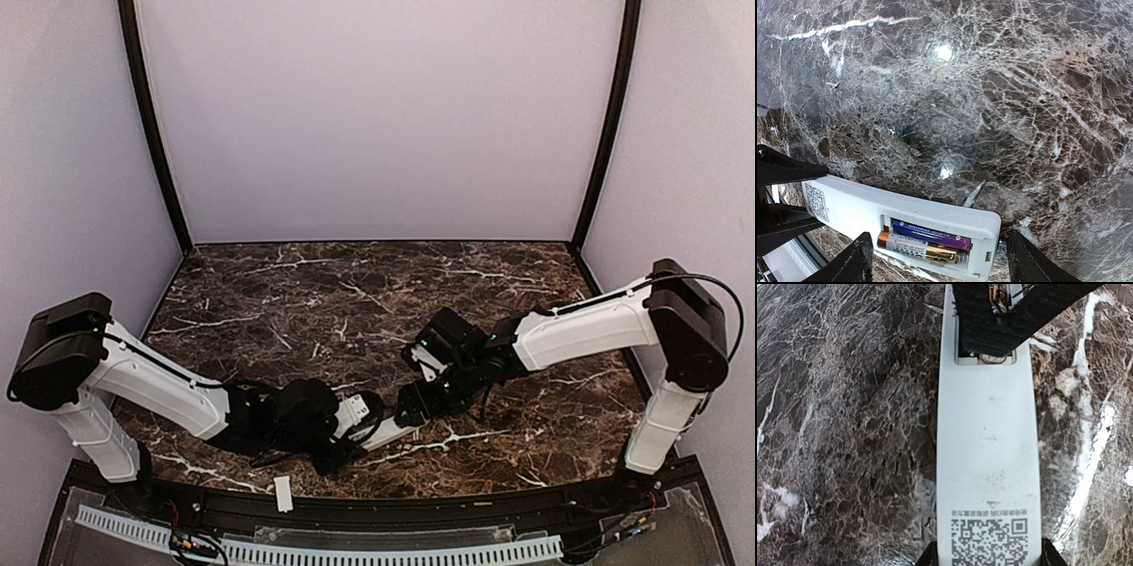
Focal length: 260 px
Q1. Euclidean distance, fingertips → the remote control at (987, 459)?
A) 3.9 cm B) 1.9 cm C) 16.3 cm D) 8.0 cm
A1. A

